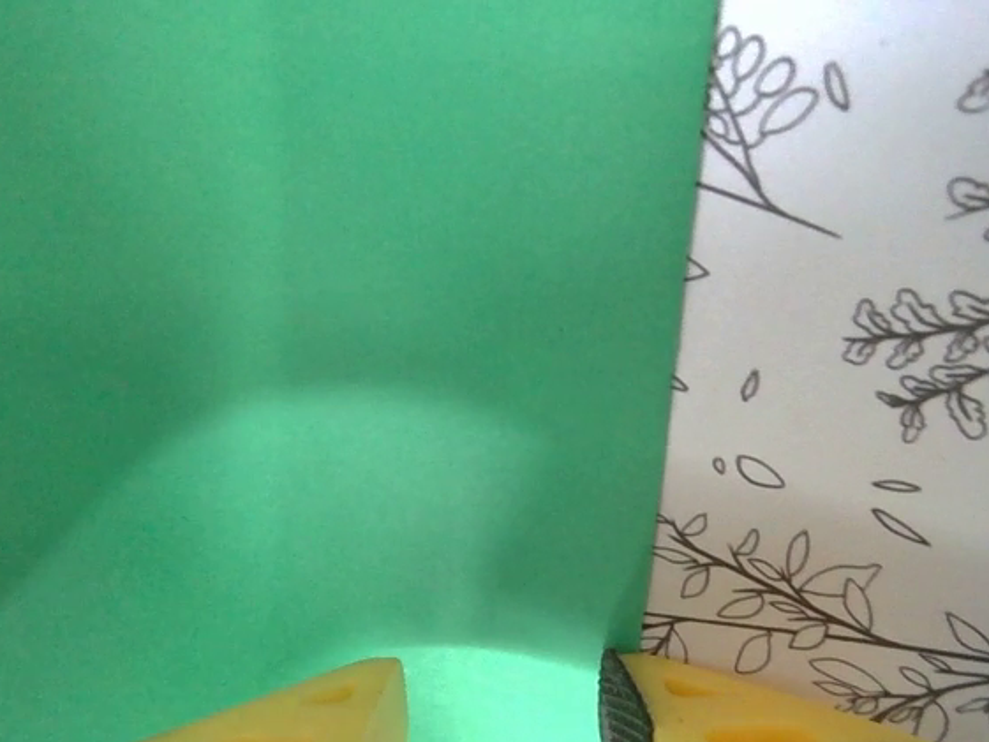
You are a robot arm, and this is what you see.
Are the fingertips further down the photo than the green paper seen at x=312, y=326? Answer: Yes.
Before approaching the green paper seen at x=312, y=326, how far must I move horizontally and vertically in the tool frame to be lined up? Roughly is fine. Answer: Go 3 cm left and 5 cm up.
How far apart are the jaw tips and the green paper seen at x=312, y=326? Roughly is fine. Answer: The gap is 5 cm.
